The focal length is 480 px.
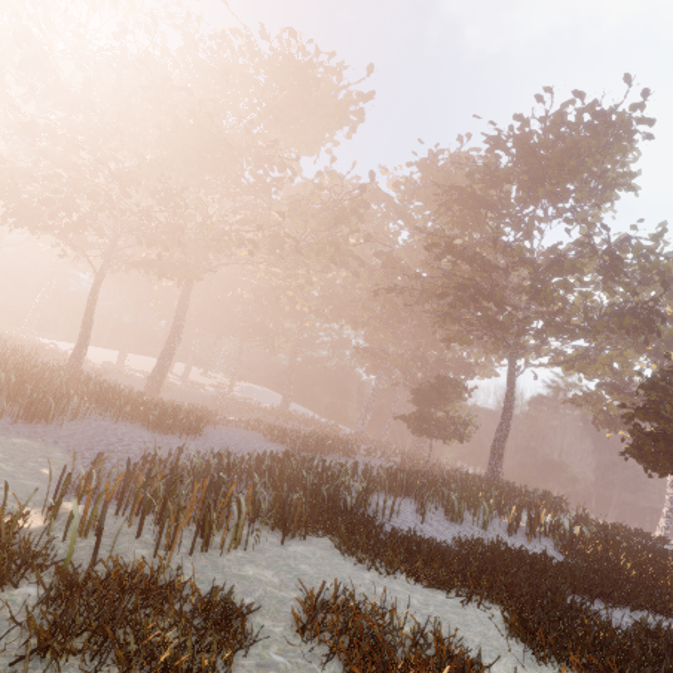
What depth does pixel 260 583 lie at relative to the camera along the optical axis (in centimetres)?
818

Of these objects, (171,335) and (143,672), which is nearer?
(143,672)

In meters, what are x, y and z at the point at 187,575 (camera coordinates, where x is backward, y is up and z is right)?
(-7.73, -3.76, -2.38)

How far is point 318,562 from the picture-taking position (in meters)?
10.2

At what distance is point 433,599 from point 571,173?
31241 mm

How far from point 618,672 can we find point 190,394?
50.6 metres

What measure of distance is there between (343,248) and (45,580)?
37402 millimetres

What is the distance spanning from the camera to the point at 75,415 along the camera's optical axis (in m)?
20.6

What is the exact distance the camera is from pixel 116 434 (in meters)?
21.4

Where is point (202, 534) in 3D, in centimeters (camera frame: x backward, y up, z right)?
(-999, -402, -278)

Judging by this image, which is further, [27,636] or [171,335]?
[171,335]

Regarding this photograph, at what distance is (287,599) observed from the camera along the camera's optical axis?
7.79 metres

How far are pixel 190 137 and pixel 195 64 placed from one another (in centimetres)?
647

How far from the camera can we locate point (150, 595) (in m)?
6.44

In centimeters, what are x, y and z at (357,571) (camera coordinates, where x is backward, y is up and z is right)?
(-1025, -479, 39)

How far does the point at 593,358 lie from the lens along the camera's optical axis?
117 ft

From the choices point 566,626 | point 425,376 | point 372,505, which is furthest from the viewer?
point 425,376

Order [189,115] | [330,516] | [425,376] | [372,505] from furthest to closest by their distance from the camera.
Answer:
1. [425,376]
2. [189,115]
3. [372,505]
4. [330,516]

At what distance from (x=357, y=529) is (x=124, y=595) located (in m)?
8.22

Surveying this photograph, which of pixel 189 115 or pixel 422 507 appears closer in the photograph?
pixel 422 507

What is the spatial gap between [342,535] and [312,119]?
41761 mm

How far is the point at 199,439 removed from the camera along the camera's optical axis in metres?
26.8

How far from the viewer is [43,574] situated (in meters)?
6.56
